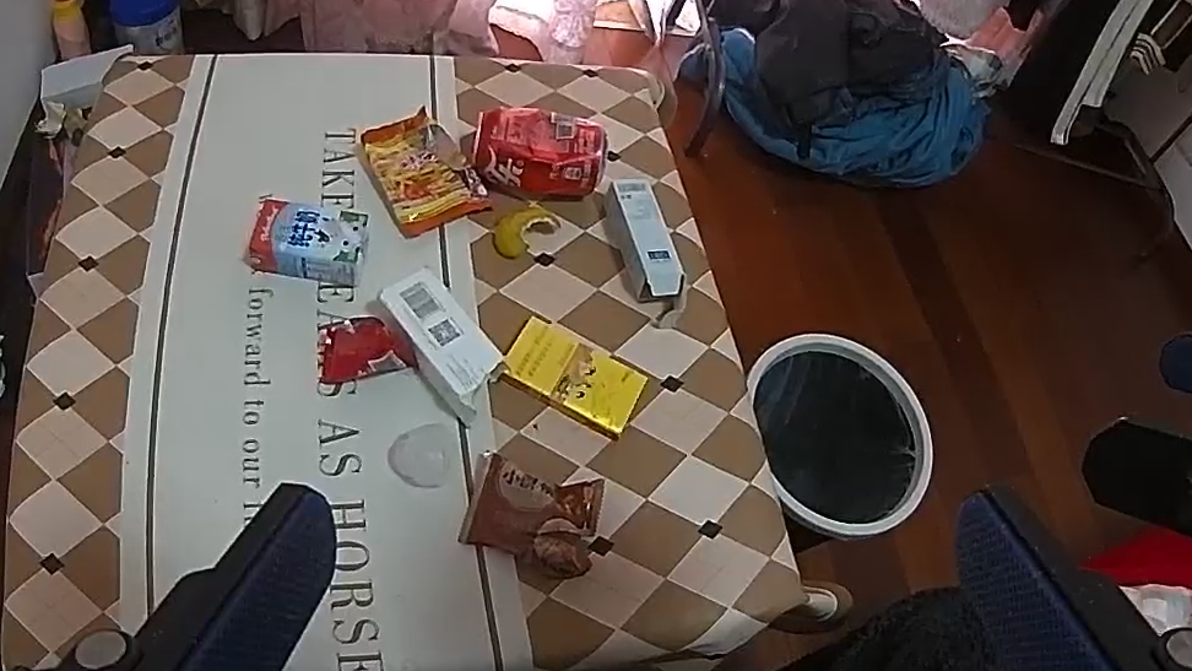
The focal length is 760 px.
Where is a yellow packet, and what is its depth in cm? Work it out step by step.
Pixel: (575, 375)
Edges: (513, 340), (635, 410)
Apparent size = √((635 − 513)² + (410 − 340)²) = 141 px
Real size ≈ 10.5 cm
Depth = focal length × real size ÷ apparent size = 760 × 10.5 ÷ 141 = 56.6 cm
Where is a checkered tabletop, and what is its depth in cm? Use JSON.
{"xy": [122, 296], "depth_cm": 48.3}
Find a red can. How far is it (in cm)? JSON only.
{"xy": [538, 151], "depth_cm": 62.1}
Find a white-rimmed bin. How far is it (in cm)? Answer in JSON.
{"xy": [839, 445], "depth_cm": 95.9}
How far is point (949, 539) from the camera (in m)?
1.106
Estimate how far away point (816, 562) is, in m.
1.022
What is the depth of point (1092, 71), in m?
1.268
